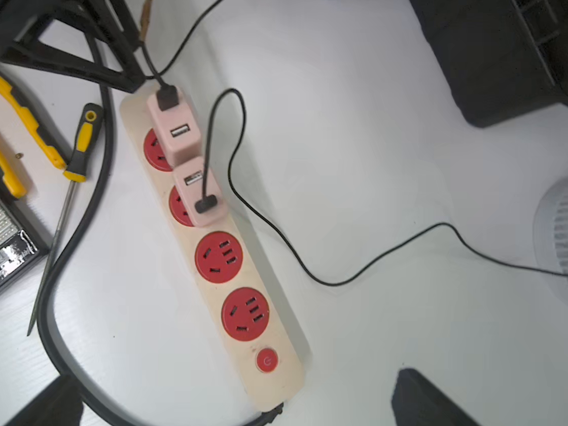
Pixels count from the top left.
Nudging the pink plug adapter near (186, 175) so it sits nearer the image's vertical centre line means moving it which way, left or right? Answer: right
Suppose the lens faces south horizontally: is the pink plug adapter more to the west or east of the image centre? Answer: east
